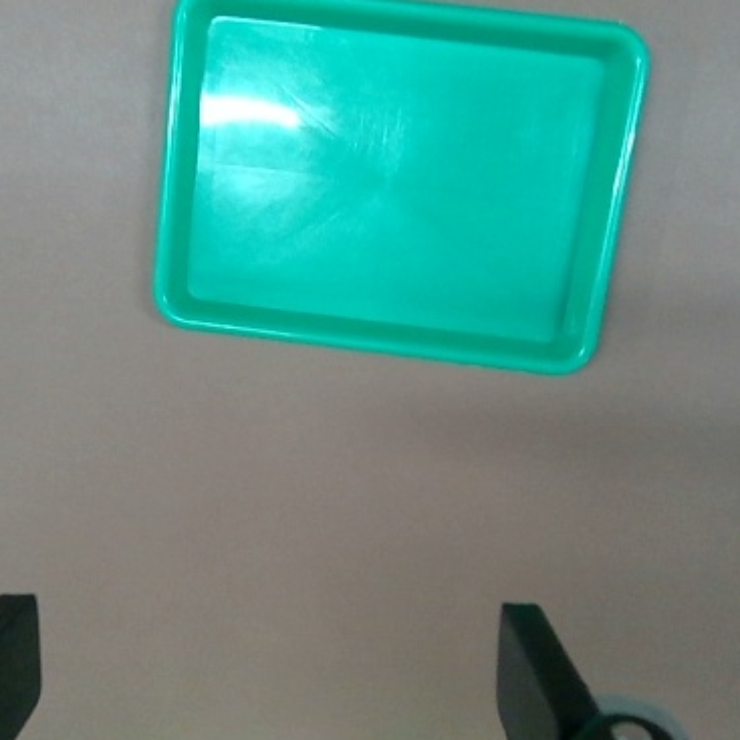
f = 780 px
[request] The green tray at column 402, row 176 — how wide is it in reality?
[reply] Approximately 33.7 centimetres
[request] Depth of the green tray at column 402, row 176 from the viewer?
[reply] Approximately 59.2 centimetres
